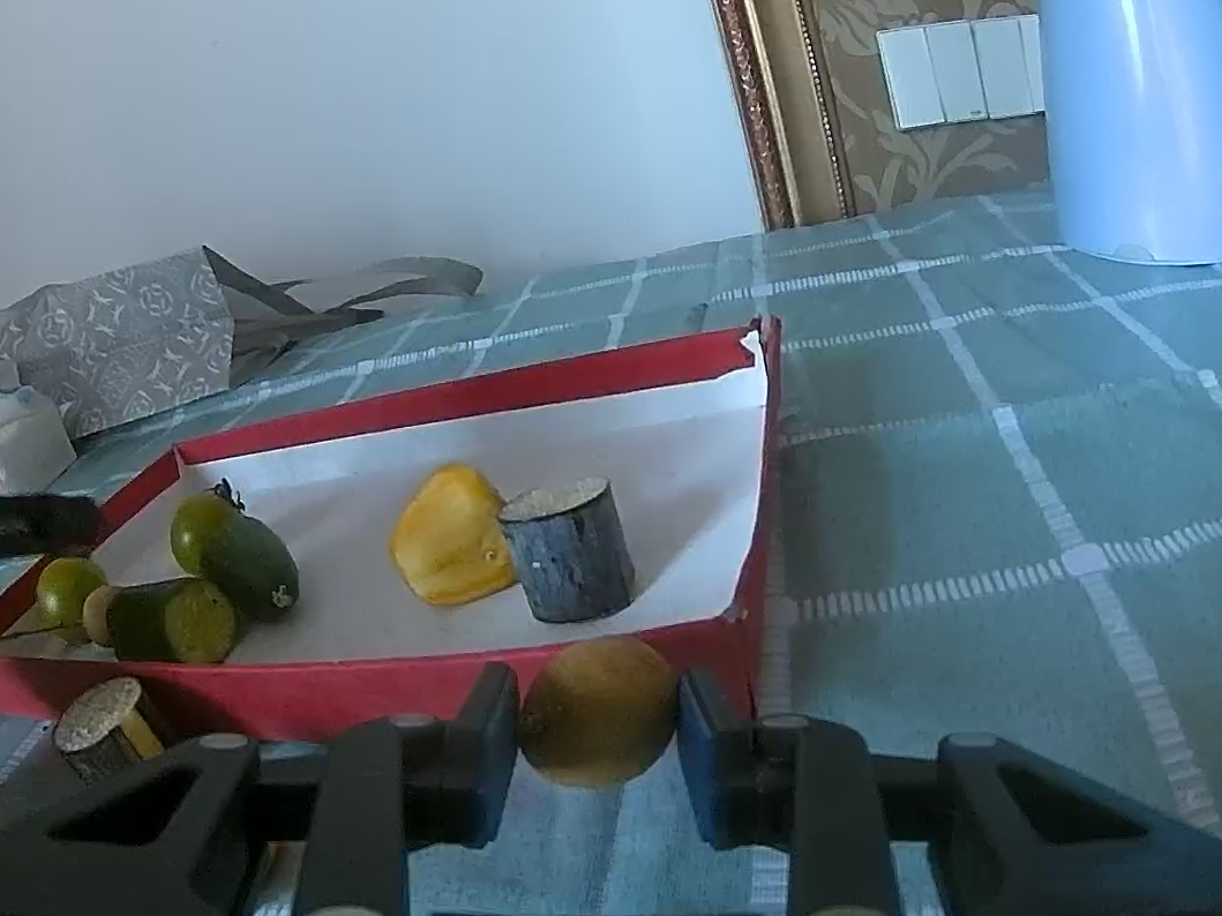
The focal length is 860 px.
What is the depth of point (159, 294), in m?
0.609
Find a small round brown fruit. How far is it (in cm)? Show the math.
Position in the image: (599, 707)
Edges: (597, 638), (597, 787)
Size in the image = 787 - 638 = 149 px
Real size: about 2.3 cm
Distance = focal length * real size / size in the image = 860 * 2.3 / 149 = 13.3 cm
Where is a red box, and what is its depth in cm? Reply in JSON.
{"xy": [676, 421], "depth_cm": 35.6}
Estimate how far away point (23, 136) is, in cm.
86.5
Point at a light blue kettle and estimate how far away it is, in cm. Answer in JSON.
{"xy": [1163, 134], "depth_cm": 37.7}
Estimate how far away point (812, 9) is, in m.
0.643
